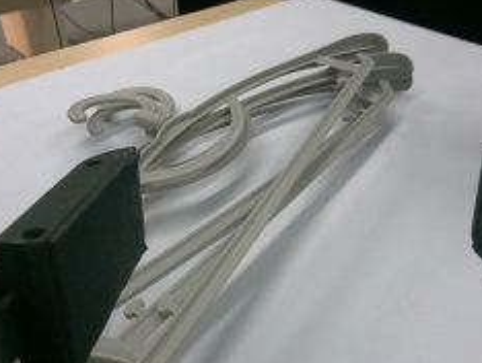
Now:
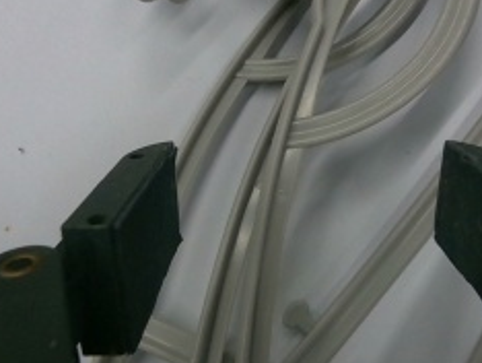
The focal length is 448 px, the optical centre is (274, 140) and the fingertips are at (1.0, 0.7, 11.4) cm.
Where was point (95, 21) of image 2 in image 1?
[40, 143]
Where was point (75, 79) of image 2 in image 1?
[14, 166]
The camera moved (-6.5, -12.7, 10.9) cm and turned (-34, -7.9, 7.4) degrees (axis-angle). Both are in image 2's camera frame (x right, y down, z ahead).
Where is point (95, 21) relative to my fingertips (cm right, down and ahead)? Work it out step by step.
Same point in image 1: (40, 143)
Lens distortion: small
Corrected for the turn = (40, 143) rotated by (34, 7.9, -7.4) degrees = (67, -114)
Disparity in y = -114 - 21 = -135 px
Pixels from centre = -114 - 140 = -254 px
Depth = (focal length · move down - pixels from centre · move ahead) / disparity = (448 · (-12.7) - (-254) · 10.9) / (-135) = (-5689.6 - (-2768.6)) / (-135) = -2921 / (-135) = 21.6 cm
Right of the camera = (x - centre x) · depth / focal length = (95 - 274) · 21.6 / 448 = -8.6 cm
Down from the camera = (y - centre y) · depth / focal length = (21 - 140) · 21.6 / 448 = -5.7 cm
Offset = (right, down, depth) - fingertips = (-8.6, -5.7, 21.6) - (1.0, 0.7, 11.4) = (-9.6, -6.4, 10.2) cm
If I closed now, would that point be between the fingertips? no
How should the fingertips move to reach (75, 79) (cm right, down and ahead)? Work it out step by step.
Same point in image 1: (14, 166)
Lens distortion: small
Corrected for the turn = (14, 166) rotated by (34, 7.9, -7.4) degrees = (53, -82)
Disparity in y = -82 - 79 = -161 px
Pixels from centre = -82 - 140 = -222 px
Depth = (focal length · move down - pixels from centre · move ahead) / disparity = (448 · (-12.7) - (-222) · 10.9) / (-161) = (-5689.6 - (-2419.8)) / (-161) = -3269.8 / (-161) = 20.3 cm
Right of the camera = (x - centre x) · depth / focal length = (75 - 274) · 20.3 / 448 = -9.0 cm
Down from the camera = (y - centre y) · depth / focal length = (79 - 140) · 20.3 / 448 = -2.8 cm
Offset = (right, down, depth) - fingertips = (-9.0, -2.8, 20.3) - (1.0, 0.7, 11.4) = (-10.0, -3.5, 8.9) cm
If I closed now, would that point be between the fingertips? no
